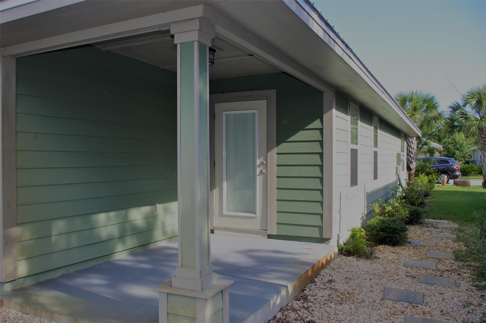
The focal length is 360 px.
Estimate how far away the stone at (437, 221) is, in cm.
839.0
